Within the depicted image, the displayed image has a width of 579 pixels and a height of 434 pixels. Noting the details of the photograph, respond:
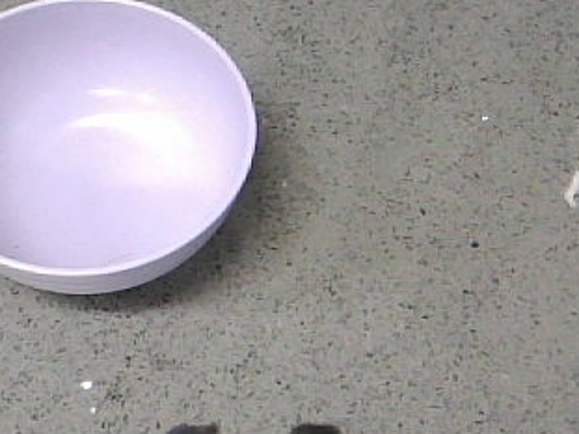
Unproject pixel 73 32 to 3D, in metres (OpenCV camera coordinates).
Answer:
(-0.091, -0.078, 0.392)

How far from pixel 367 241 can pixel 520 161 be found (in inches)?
3.41

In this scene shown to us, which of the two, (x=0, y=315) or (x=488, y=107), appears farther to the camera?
(x=488, y=107)

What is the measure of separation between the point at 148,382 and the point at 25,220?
3.34 inches

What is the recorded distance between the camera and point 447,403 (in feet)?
1.200

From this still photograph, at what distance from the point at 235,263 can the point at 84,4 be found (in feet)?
0.408

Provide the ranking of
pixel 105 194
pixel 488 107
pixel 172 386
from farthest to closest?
pixel 488 107, pixel 105 194, pixel 172 386

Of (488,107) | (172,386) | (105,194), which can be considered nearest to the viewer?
(172,386)

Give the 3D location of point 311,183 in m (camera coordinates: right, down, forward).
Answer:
(0.010, -0.015, 0.416)

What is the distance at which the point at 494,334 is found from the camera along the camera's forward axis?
38.4 cm

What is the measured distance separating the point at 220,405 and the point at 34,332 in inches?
3.18

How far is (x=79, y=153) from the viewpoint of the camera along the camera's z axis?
0.401 m

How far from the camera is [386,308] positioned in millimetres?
386

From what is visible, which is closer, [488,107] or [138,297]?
[138,297]

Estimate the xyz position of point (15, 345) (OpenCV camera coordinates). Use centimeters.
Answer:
(-10.9, 5.1, 36.3)

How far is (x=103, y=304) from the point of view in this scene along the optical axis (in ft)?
1.230

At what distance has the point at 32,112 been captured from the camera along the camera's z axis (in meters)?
0.398

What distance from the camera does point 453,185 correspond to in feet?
1.388

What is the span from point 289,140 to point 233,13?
0.082 meters

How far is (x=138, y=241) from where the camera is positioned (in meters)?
0.381

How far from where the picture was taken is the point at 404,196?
0.418 meters
